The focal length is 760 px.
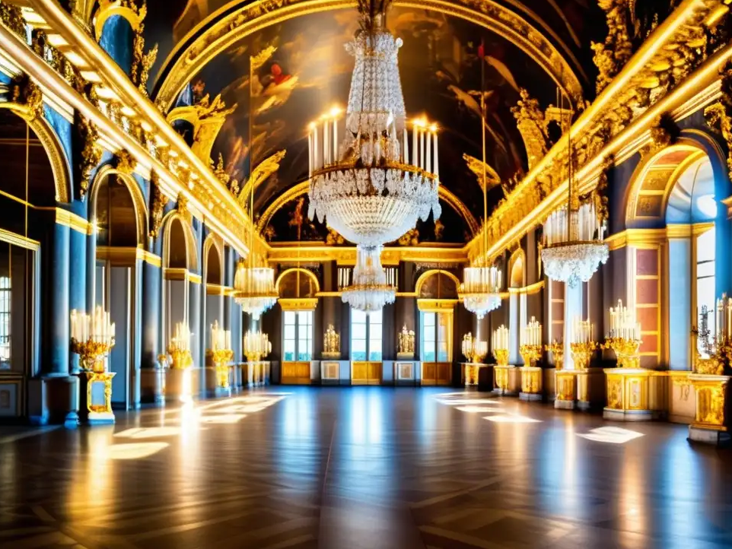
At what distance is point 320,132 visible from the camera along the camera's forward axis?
2578cm

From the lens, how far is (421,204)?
11085mm

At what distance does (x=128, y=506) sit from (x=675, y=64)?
407 inches

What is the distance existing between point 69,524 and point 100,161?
9540 mm

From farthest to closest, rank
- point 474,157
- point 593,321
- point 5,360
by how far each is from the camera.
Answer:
1. point 474,157
2. point 593,321
3. point 5,360

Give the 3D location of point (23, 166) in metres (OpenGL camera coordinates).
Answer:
(-5.45, 1.72, -12.01)

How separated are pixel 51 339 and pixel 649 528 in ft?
31.8

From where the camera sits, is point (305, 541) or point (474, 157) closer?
point (305, 541)

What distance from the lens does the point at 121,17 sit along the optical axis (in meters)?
14.0

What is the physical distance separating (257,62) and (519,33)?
6.58 metres

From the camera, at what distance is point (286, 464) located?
26.5 feet

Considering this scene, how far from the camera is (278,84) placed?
821 inches

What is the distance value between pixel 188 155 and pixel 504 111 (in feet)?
28.5

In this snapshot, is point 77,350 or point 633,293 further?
point 633,293

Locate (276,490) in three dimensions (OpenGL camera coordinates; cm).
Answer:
(-77, -187, -656)

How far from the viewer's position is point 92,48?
11.9m

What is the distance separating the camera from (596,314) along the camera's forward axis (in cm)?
1559

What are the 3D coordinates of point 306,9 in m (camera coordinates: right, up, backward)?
(-1.34, 5.95, -16.98)

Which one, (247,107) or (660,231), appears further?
(247,107)

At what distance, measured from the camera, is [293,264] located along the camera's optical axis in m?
32.5

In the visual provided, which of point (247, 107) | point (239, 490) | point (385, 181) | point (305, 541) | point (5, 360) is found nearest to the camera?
point (305, 541)

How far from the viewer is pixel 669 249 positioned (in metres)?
14.0

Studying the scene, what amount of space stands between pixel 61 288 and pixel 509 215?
1605 cm
